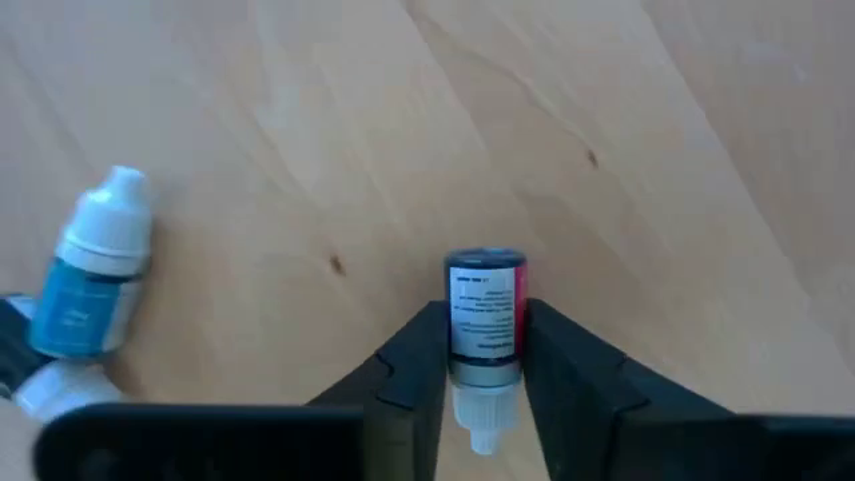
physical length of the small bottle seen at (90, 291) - 49 mm.
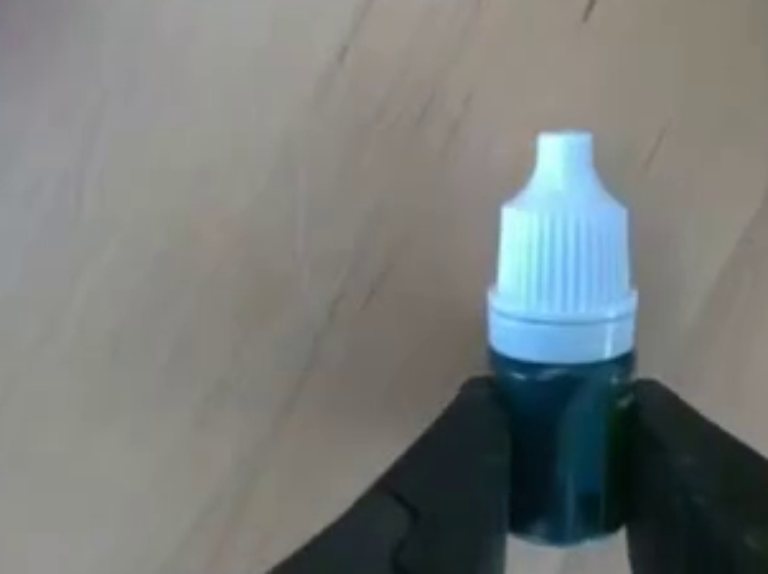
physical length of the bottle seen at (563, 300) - 48 mm.
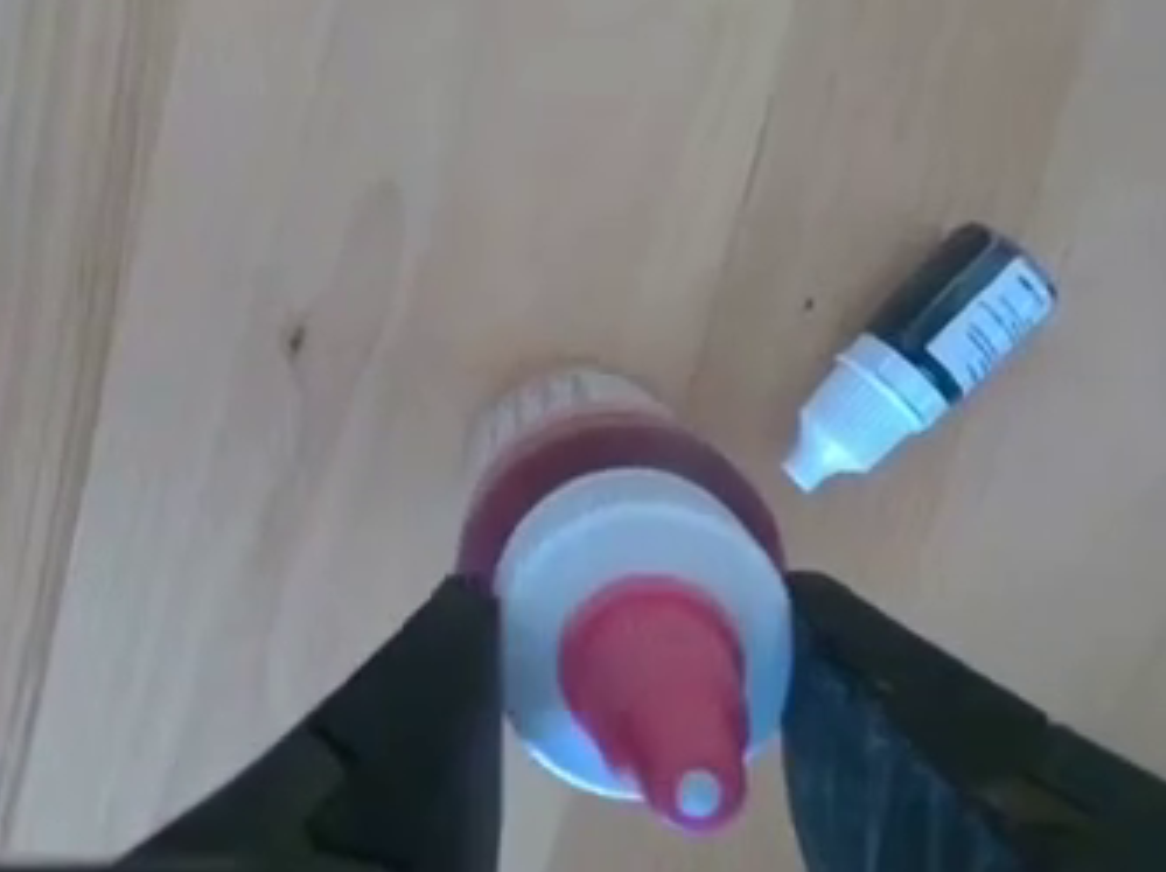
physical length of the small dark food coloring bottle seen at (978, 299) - 48 mm.
